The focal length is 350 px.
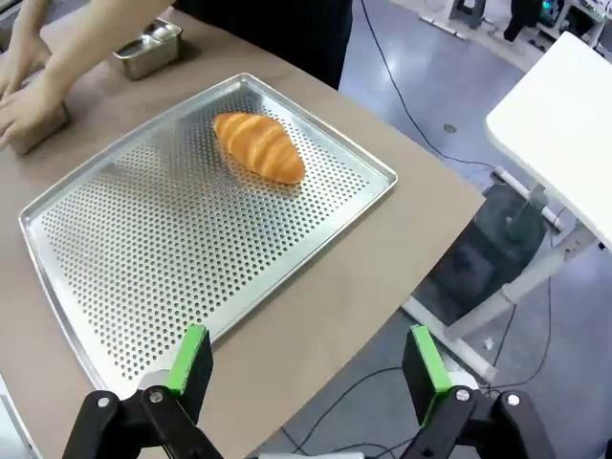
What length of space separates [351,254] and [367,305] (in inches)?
2.28

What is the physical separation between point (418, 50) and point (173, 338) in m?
2.747

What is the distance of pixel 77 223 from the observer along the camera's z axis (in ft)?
1.173

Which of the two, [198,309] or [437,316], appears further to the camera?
[437,316]

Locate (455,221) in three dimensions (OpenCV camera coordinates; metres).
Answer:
(0.183, -0.019, 0.399)

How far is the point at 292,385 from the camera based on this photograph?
29.3cm

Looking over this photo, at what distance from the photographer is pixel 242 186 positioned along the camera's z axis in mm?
398

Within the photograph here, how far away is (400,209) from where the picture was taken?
39.9 centimetres

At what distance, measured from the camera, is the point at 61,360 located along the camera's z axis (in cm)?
27.8

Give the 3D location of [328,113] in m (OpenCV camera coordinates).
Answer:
(0.031, -0.179, 0.479)

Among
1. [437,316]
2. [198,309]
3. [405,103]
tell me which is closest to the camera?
[198,309]

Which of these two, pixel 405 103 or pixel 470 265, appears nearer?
pixel 470 265

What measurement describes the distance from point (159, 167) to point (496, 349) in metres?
1.337

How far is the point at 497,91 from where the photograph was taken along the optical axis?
7.106 feet

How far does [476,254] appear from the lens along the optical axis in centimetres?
103.5

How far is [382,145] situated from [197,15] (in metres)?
0.546

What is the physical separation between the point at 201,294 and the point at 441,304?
1.116 m

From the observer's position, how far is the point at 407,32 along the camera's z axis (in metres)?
2.501

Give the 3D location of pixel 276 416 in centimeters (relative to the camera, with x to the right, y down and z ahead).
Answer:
(-2.7, 16.0, 27.8)

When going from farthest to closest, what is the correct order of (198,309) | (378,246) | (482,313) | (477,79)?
1. (477,79)
2. (482,313)
3. (378,246)
4. (198,309)

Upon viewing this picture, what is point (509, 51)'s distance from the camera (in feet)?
8.296

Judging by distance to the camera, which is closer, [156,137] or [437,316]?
[156,137]

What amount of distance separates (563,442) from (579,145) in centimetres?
127.6
